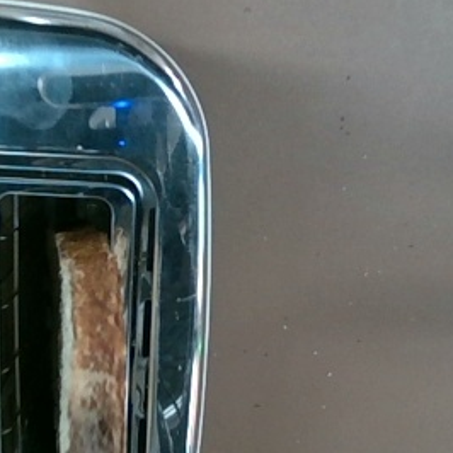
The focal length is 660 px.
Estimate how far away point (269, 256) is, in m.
0.406
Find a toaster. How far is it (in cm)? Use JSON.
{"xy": [9, 120], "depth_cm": 19.6}
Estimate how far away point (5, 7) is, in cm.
19.6
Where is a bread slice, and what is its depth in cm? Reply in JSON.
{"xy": [92, 276], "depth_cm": 18.9}
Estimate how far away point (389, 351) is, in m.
0.428
